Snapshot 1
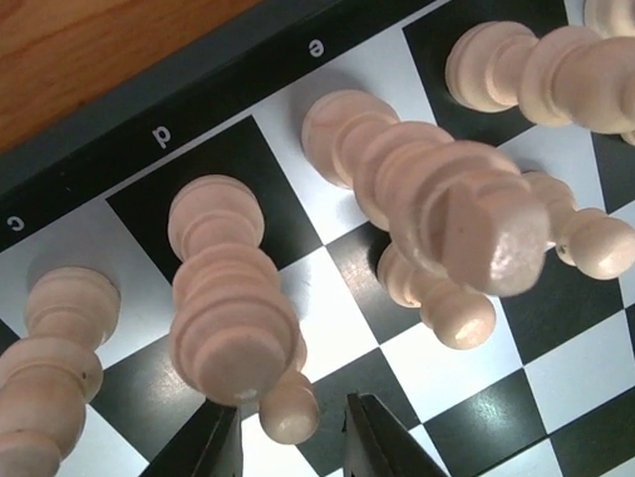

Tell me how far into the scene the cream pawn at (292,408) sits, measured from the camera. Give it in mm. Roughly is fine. Approximately 76 millimeters.
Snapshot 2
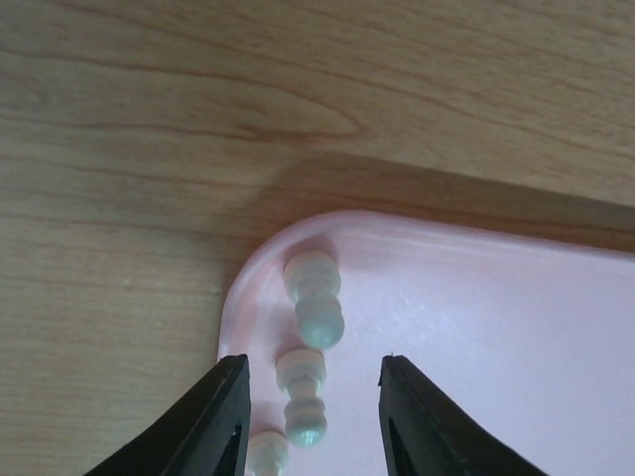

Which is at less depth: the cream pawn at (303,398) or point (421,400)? Point (421,400).
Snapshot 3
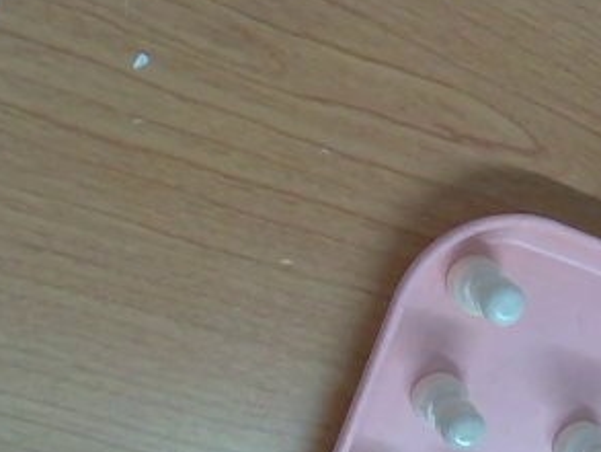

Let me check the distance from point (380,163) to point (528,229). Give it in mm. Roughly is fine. Approximately 44 millimeters.
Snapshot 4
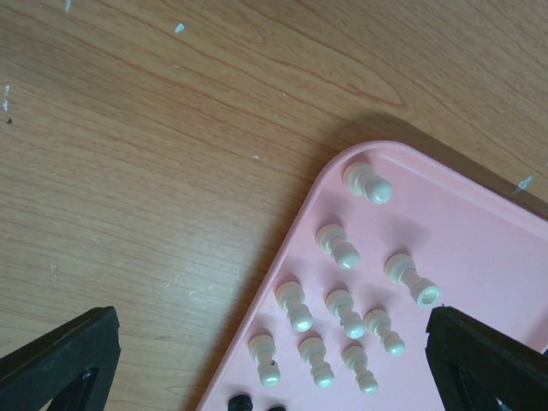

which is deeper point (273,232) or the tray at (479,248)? The tray at (479,248).
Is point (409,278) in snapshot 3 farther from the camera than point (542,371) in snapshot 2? Yes.
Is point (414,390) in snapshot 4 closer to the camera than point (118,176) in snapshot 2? No.
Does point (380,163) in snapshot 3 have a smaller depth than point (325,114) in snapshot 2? No.
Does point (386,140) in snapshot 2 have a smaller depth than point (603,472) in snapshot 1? Yes.
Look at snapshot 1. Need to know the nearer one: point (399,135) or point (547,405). Point (399,135).
